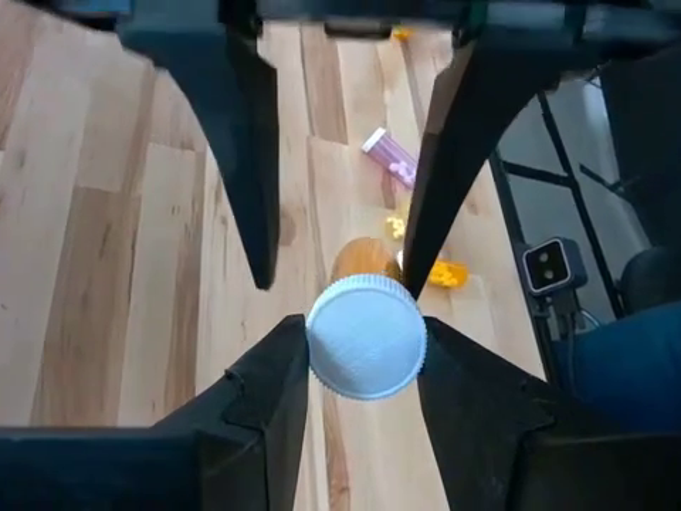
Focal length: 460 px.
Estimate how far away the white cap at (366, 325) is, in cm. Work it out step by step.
Real size ≈ 2.7 cm
Opposite edges: (366, 274), (366, 399)
Size in pixels = 399 - 274 = 125 px
Distance from the camera = focal length * real size / size in pixels = 460 * 2.7 / 125 = 9.9 cm
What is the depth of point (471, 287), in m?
0.436
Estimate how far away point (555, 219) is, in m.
2.028
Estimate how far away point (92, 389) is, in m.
0.274
